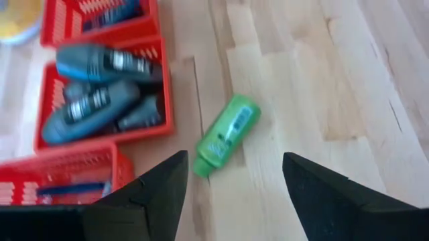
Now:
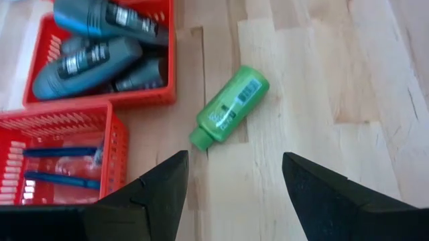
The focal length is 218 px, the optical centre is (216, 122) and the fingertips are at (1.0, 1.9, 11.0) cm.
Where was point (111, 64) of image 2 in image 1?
[112, 107]
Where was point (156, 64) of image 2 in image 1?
[153, 101]
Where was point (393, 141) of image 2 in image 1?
[380, 153]
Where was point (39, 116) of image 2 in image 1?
[49, 159]
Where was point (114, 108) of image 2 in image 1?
[118, 146]
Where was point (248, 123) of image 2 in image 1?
[244, 148]
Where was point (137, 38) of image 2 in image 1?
[133, 79]
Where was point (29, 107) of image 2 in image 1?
[39, 152]
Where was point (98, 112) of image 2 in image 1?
[103, 151]
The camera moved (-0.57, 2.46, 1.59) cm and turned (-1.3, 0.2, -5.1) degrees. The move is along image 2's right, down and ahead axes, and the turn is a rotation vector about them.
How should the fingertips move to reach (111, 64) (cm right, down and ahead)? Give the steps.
Same point in image 1: (112, 107)
Lens distortion: small
With the camera's turn undone = (112, 107) rotated by (1.3, -0.2, 5.1) degrees = (113, 93)
Parallax in y = 93 - 64 = 29 px
Pixels from centre = 93 - 122 = -29 px
Depth = (focal length · move down - pixels from centre · move ahead) / parallax = (218 · 2.46 - (-29) · 1.59) / 29 = (536.28 - (-46.11)) / 29 = 582.39 / 29 = 20.1 cm
Right of the camera = (x - centre x) · depth / focal length = (111 - 216) · 20.1 / 218 = -9.7 cm
Down from the camera = (y - centre y) · depth / focal length = (64 - 122) · 20.1 / 218 = -5.3 cm
Offset = (right, down, depth) - fingertips = (-9.7, -5.3, 20.1) - (1.0, 1.9, 11.0) = (-10.7, -7.2, 9.1) cm
Would closing now pinch that exact spot? no
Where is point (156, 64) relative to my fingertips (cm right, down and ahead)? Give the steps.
Same point in image 1: (153, 101)
Lens distortion: small
With the camera's turn undone = (153, 101) rotated by (1.3, -0.2, 5.1) degrees = (154, 90)
Parallax in y = 90 - 64 = 26 px
Pixels from centre = 90 - 122 = -32 px
Depth = (focal length · move down - pixels from centre · move ahead) / parallax = (218 · 2.46 - (-32) · 1.59) / 26 = (536.28 - (-50.88)) / 26 = 587.16 / 26 = 22.6 cm
Right of the camera = (x - centre x) · depth / focal length = (156 - 216) · 22.6 / 218 = -6.2 cm
Down from the camera = (y - centre y) · depth / focal length = (64 - 122) · 22.6 / 218 = -6.0 cm
Offset = (right, down, depth) - fingertips = (-6.2, -6.0, 22.6) - (1.0, 1.9, 11.0) = (-7.2, -7.9, 11.6) cm
Would closing now pinch that exact spot? no
